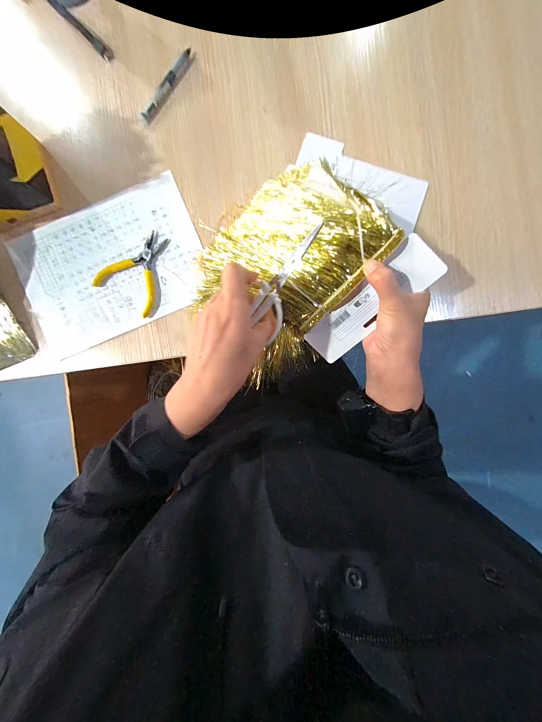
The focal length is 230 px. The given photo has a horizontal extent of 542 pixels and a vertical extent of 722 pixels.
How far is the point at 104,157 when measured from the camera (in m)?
0.33

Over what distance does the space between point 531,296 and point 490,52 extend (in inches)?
13.55

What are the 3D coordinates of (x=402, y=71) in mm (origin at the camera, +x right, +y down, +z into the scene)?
(183, -404, 322)

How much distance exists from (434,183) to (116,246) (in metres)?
0.45

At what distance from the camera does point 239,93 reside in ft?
1.07

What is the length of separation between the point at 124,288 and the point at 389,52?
0.50 m

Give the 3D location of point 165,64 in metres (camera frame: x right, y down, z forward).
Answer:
(-0.152, -0.428, 0.334)

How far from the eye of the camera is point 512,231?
32.2 cm

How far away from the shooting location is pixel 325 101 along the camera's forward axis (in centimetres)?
32.3

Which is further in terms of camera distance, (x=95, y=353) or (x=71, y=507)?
(x=95, y=353)

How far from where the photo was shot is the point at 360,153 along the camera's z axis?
1.055 ft

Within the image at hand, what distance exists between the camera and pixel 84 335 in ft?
1.07

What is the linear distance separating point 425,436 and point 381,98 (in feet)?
1.52

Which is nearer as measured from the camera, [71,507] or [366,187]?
[71,507]

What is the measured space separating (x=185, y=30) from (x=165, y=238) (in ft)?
0.97

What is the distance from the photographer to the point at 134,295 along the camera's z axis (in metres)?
0.33

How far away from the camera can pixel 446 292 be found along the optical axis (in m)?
0.33

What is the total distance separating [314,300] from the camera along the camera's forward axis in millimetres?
286

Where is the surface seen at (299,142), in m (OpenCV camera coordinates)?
(0.040, -0.305, 0.322)

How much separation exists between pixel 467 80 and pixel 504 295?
303 mm

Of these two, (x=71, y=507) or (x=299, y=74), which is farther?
(x=299, y=74)
